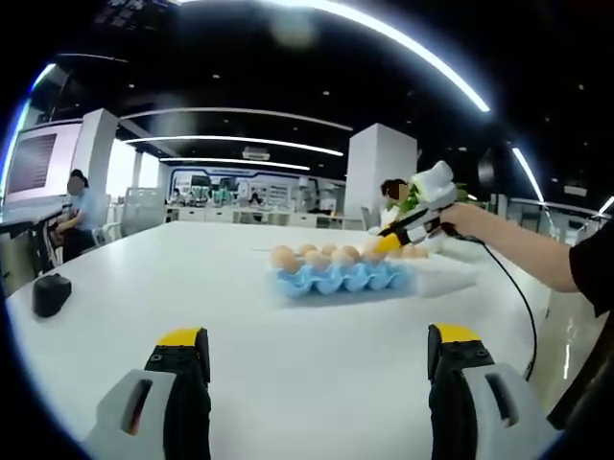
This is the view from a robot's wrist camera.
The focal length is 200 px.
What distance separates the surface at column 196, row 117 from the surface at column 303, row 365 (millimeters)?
4811 millimeters
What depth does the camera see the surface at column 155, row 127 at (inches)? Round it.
129 inches
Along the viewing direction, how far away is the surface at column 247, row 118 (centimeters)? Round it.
359 centimeters
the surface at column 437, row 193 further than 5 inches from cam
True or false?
True
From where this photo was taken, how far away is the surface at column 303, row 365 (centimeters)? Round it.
15 centimeters
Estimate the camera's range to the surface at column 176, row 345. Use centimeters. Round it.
8 centimeters
